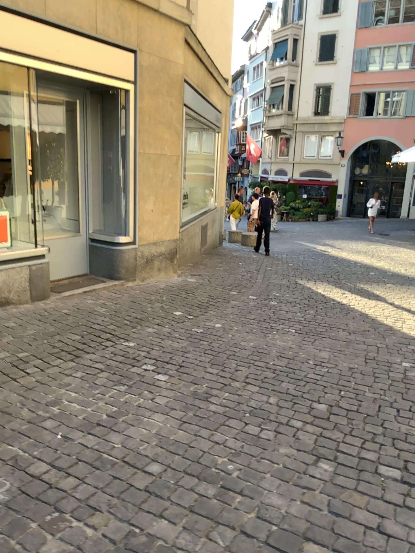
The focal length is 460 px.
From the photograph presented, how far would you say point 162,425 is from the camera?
2.54 metres

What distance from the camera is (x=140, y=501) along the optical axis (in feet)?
6.32

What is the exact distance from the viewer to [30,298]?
15.8 ft

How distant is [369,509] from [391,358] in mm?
2129

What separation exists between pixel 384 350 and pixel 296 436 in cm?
192

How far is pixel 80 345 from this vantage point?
366cm

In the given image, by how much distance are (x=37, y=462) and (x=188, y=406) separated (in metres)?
0.94

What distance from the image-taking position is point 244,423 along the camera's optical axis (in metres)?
2.64

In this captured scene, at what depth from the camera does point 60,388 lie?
114 inches

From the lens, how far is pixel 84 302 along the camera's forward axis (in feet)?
15.9

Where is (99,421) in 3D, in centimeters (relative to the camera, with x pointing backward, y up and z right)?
(-254, -83, -59)

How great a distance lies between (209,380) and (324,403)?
0.78 m

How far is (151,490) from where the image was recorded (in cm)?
200

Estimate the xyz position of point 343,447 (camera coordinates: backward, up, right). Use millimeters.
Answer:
(-2447, -944, 732)

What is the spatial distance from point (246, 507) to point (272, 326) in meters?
2.72

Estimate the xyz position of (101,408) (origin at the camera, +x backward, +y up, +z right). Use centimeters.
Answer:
(-268, -81, -62)

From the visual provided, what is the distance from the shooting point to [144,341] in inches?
152

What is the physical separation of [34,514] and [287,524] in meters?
1.01
